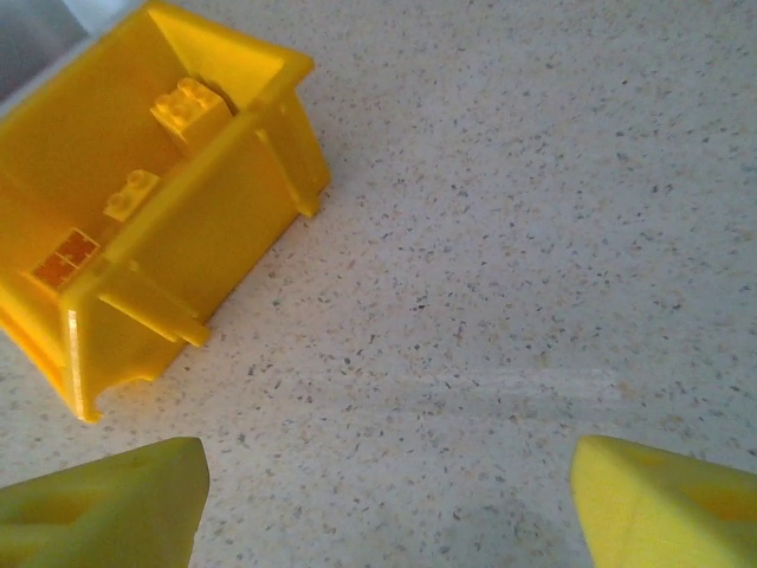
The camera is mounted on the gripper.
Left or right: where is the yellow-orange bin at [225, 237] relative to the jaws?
Left
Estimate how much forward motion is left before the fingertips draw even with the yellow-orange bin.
13.2 centimeters
